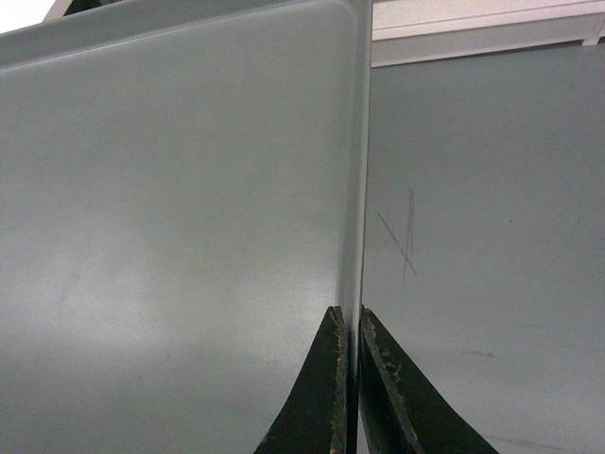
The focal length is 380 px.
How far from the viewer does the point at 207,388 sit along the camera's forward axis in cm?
11.0

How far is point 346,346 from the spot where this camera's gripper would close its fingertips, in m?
0.019

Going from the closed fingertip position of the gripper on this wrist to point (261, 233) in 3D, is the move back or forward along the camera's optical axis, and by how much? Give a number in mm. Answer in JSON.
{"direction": "forward", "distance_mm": 25}

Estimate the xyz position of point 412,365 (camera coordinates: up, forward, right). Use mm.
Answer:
(-27, 76, 20)

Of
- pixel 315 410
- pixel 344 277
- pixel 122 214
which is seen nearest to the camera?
pixel 315 410

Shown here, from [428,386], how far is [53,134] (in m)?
0.206

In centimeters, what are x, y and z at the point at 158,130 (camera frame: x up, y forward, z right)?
(4.5, 16.5, -6.7)

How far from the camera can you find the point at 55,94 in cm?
20.4

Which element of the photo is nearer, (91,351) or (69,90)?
(91,351)

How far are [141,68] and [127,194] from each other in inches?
3.05

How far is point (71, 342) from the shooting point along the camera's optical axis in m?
0.129

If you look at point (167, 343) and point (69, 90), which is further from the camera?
point (69, 90)

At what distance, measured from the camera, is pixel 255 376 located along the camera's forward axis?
4.23 inches

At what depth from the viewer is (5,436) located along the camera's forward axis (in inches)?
4.90

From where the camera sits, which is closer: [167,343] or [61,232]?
[167,343]

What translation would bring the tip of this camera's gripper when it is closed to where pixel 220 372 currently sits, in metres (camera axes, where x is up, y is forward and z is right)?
(-0.018, 0.009, -0.035)

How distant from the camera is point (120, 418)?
113mm

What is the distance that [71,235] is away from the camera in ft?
0.496

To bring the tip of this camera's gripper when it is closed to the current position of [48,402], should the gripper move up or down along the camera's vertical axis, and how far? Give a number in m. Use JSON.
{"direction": "down", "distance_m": 0.032}

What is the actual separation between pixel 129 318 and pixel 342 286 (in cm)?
7.3

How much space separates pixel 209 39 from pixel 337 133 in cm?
9.5

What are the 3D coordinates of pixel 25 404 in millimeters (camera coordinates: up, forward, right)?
(-57, 125, -95)

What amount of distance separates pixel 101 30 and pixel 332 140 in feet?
0.520

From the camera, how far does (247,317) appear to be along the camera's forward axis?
0.378 feet

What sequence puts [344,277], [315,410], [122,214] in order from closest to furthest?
[315,410] < [344,277] < [122,214]

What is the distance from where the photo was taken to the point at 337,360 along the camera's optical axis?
7.7cm
